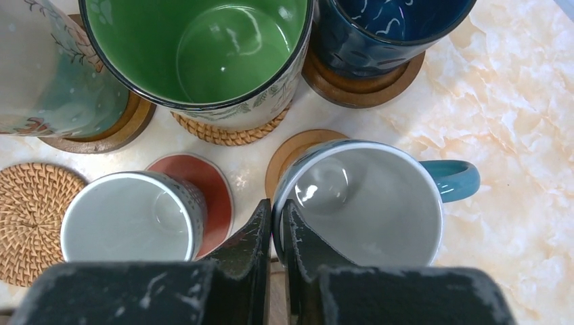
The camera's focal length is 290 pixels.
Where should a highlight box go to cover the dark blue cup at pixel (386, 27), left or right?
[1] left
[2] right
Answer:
[2]
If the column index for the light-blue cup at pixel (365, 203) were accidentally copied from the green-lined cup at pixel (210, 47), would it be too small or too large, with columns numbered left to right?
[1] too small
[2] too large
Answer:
[1]
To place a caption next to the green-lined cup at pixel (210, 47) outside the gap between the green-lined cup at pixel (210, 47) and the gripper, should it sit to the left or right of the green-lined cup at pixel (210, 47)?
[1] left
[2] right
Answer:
[1]
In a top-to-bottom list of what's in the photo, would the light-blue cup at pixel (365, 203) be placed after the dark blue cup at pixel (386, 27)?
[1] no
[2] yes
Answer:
[2]
